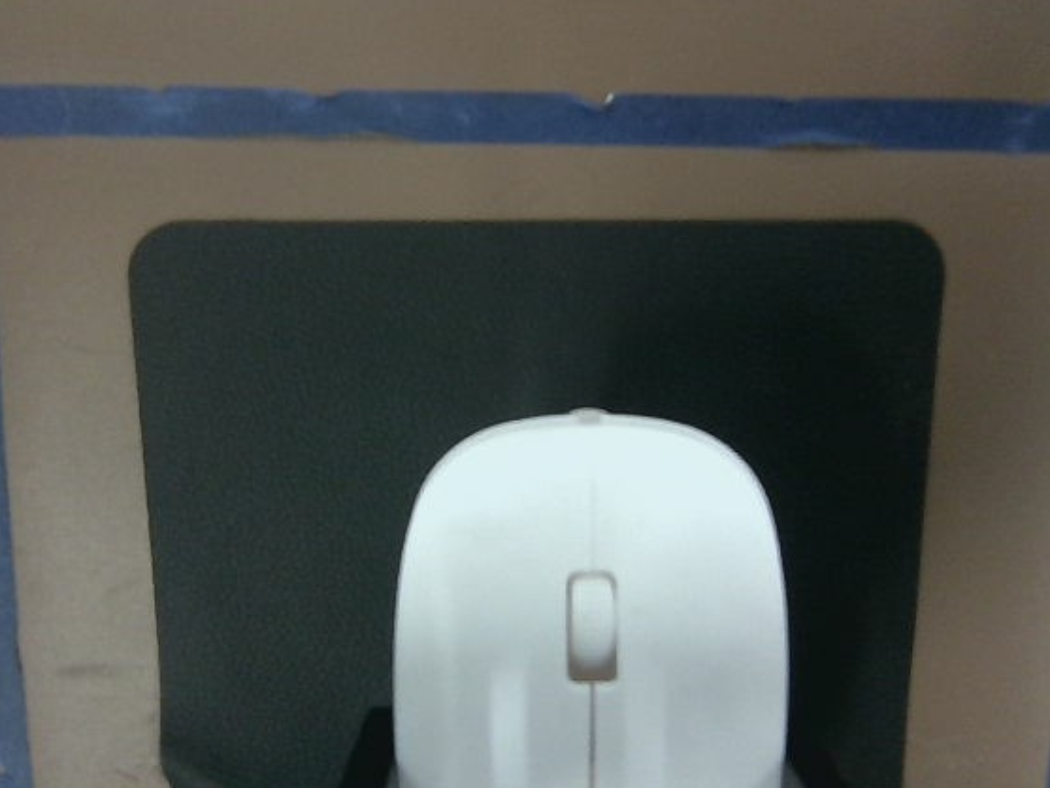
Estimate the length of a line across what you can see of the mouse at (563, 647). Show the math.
True size ≈ 6.0 cm
Edges: (394, 647), (787, 647)
Size in pixels = 787 − 394 = 393 px
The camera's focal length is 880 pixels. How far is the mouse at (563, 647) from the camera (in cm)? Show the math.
Distance from the camera = focal length × true size / size in pixels = 880 × 6.0 / 393 = 13.4 cm
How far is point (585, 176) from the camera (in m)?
0.17
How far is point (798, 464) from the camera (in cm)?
18.4
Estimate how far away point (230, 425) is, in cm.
18.4
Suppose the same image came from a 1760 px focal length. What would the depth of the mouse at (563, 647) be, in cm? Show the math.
Distance from the camera = focal length × true size / size in pixels = 1760 × 6.0 / 393 = 26.9 cm
